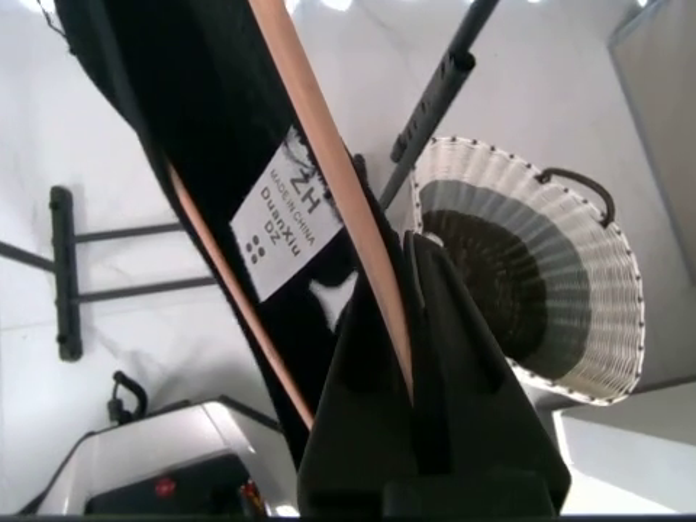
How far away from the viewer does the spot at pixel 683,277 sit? About 128.7 centimetres.
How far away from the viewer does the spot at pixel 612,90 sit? About 138.4 centimetres.
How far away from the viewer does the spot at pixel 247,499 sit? About 85.6 centimetres.
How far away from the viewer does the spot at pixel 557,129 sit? About 133.8 centimetres.
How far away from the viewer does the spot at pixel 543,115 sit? About 134.0 centimetres.
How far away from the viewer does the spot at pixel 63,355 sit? About 104.9 centimetres.
